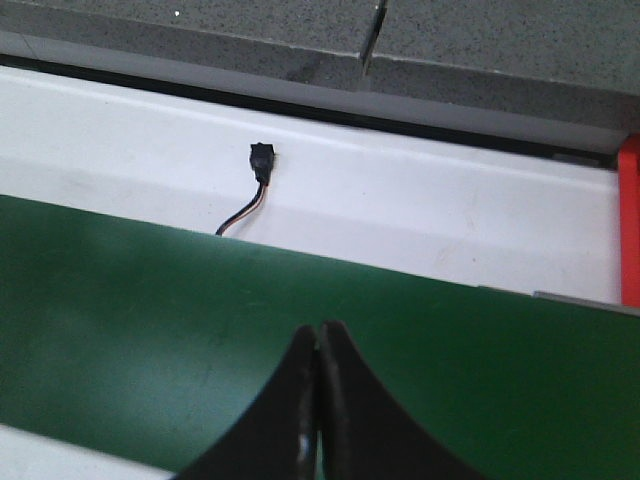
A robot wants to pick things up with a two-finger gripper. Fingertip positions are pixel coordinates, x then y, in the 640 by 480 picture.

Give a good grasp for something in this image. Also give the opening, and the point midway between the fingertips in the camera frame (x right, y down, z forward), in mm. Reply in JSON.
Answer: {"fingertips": [[239, 166], [284, 166]], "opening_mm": 42, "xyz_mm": [-50, -56, 449]}

